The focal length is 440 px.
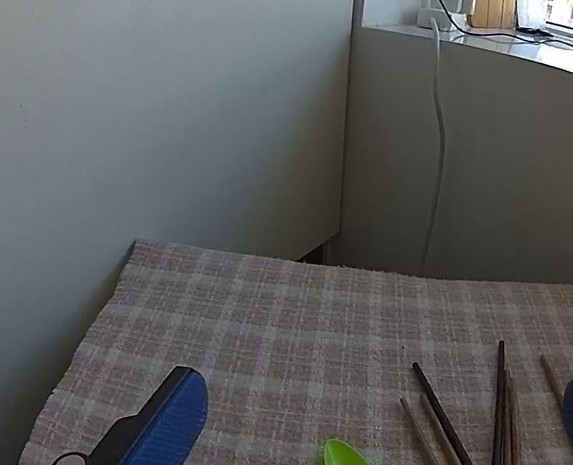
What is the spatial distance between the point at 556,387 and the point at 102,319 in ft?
1.050

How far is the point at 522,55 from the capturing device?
1.292 feet

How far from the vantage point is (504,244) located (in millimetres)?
461

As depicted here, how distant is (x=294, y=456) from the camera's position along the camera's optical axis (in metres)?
0.214

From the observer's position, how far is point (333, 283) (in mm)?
341

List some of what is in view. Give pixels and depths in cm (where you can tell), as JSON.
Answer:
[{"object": "checked cloth", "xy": [264, 343], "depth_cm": 28.7}, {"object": "white cabinet", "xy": [77, 85], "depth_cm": 34.6}, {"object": "white cable", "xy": [442, 136]}]

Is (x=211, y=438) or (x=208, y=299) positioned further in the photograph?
(x=208, y=299)

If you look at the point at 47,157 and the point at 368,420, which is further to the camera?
the point at 47,157

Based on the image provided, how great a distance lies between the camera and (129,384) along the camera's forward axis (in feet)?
0.831

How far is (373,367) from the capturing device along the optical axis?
10.53 inches

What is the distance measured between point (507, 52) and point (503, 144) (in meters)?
0.102

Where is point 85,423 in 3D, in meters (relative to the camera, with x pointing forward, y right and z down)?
(0.226, -0.124, 0.108)

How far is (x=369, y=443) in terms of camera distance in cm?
21.9

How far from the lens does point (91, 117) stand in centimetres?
37.0

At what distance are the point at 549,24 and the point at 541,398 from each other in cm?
109.4

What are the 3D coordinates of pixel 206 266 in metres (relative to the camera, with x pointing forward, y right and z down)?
(0.356, -0.066, 0.026)

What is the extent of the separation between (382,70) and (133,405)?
447 millimetres

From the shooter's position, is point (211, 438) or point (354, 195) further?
point (354, 195)
